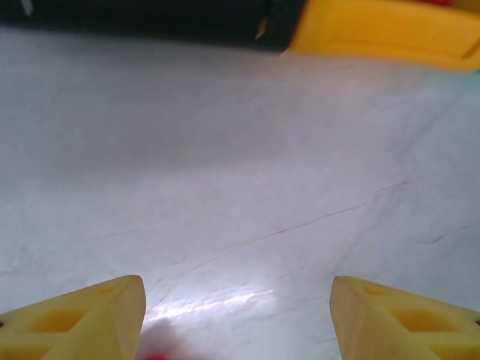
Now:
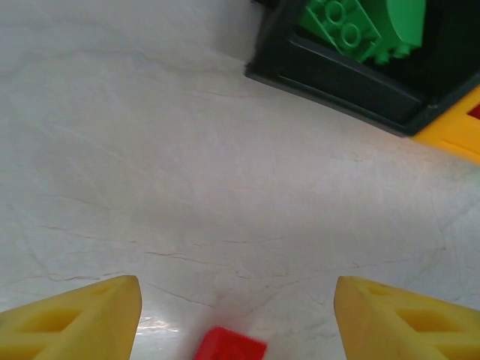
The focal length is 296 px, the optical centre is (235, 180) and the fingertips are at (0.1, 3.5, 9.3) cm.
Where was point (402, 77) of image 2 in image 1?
out of view
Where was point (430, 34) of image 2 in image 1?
out of view
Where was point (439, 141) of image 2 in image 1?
[325, 45]
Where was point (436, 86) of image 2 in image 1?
out of view
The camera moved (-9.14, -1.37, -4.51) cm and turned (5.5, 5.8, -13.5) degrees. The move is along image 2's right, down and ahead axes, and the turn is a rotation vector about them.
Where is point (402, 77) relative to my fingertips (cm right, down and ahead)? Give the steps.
Match in image 1: out of view, so can't triangulate
Depth by eye ≈ 19.5 cm
Right of the camera ≈ 11.1 cm
Down from the camera ≈ -6.9 cm
Offset = (right, down, depth) - fingertips = (11.1, -6.9, 19.5) - (0.1, 3.5, 9.3) = (11.0, -10.4, 10.2) cm
If I closed now, would that point be between the fingertips? no
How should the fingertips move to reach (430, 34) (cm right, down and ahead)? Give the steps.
Match in image 1: out of view, so can't triangulate
Depth by eye ≈ 18.4 cm
Right of the camera ≈ 12.3 cm
Down from the camera ≈ -9.3 cm
Offset = (right, down, depth) - fingertips = (12.3, -9.3, 18.4) - (0.1, 3.5, 9.3) = (12.2, -12.8, 9.1) cm
If I closed now, would that point be between the fingertips? no
